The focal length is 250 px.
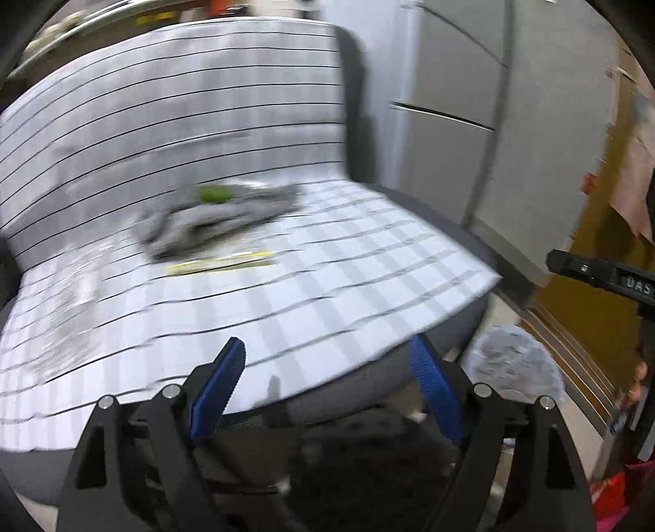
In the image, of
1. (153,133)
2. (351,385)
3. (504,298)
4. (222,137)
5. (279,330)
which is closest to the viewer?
(351,385)

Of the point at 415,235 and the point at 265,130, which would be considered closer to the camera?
the point at 415,235

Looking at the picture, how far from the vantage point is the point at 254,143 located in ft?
1.198

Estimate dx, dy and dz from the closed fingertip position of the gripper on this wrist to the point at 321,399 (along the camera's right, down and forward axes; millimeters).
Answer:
(-3, 47, 24)

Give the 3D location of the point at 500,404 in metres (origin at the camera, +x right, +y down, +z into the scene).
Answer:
(0.057, 0.042, 0.061)

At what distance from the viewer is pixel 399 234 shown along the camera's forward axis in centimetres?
30.1

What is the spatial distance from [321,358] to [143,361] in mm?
134

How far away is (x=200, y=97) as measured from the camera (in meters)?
0.280

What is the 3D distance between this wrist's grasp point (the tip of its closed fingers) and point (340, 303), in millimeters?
82

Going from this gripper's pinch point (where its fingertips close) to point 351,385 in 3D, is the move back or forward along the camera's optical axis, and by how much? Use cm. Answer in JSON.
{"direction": "forward", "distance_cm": 3.2}

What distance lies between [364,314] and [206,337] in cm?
12.7

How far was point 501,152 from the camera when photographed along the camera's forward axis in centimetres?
72.0

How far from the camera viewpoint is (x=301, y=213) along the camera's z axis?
0.340 meters

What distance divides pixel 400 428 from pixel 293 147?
43.3 centimetres

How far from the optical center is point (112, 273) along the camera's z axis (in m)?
0.218

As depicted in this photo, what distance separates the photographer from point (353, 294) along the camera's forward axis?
22.0 cm

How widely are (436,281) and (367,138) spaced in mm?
505

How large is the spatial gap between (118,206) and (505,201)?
1176 mm

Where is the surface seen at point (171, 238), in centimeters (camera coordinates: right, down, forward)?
(-15.8, -3.8, 22.0)

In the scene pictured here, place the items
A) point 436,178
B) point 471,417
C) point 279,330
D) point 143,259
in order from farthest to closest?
point 436,178 → point 143,259 → point 279,330 → point 471,417

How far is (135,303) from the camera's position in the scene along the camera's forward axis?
18.3 cm

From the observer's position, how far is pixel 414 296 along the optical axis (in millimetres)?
222

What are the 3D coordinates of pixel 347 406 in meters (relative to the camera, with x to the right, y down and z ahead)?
(0.014, 0.091, 0.159)

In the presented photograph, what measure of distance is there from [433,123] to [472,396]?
634 millimetres

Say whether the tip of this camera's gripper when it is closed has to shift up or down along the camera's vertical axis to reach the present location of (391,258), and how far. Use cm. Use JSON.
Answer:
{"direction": "up", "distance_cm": 5.3}

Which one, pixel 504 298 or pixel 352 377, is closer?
pixel 352 377

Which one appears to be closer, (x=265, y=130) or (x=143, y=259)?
(x=143, y=259)
